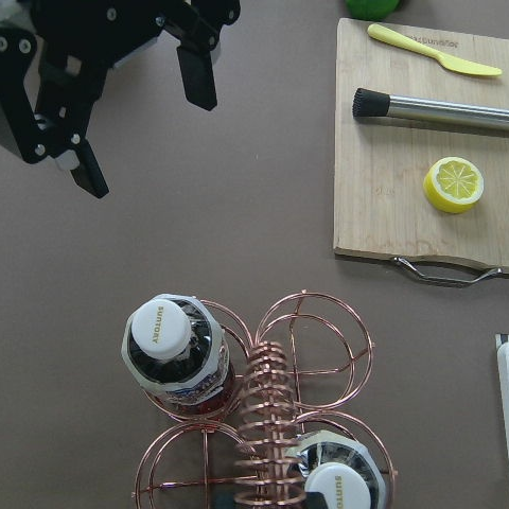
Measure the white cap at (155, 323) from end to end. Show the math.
Physical span ≈ 3.7 cm
Edge pixels: (139, 307), (182, 350)
Span in the image = √((182 - 139)² + (350 - 307)²) = 61 px
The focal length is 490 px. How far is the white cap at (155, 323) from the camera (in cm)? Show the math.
Distance from the camera = focal length · physical span / span in the image = 490 · 3.7 / 61 = 29.7 cm
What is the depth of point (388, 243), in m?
0.511
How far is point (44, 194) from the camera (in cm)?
52.4
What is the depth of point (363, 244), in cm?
50.8
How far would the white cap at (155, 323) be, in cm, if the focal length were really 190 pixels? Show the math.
Distance from the camera = focal length · physical span / span in the image = 190 · 3.7 / 61 = 11.5 cm
